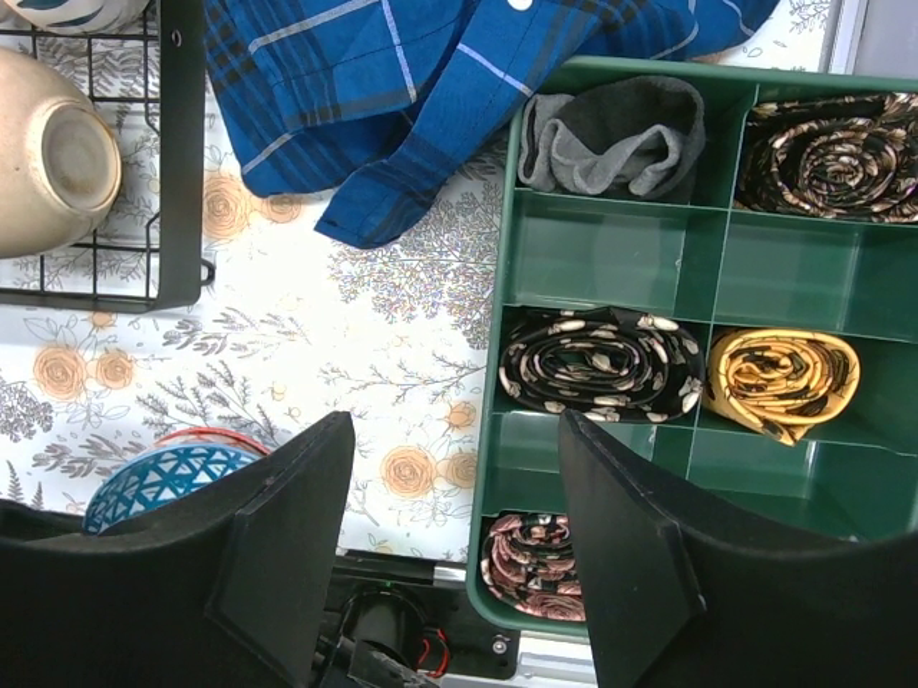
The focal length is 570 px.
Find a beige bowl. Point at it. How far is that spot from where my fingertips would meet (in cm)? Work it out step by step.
Where the fingertips would meet: at (454, 422), depth ≈ 14.9 cm
Beige bowl: at (59, 151), depth ≈ 29.0 cm
Forward = object depth − fingertip depth = 29.0 − 14.9 = 14.1 cm
Right of the fingertips ≈ -20.7 cm
Down from the fingertips ≈ -12.3 cm
Total distance = √(forward² + right² + down²) = √(14.1² + (-20.7)² + (-12.3)²) = 27.9 cm
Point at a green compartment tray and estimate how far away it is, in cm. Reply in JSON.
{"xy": [712, 265], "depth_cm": 30.5}
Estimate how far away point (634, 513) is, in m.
0.084
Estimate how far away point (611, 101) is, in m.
0.287
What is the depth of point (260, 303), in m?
0.383
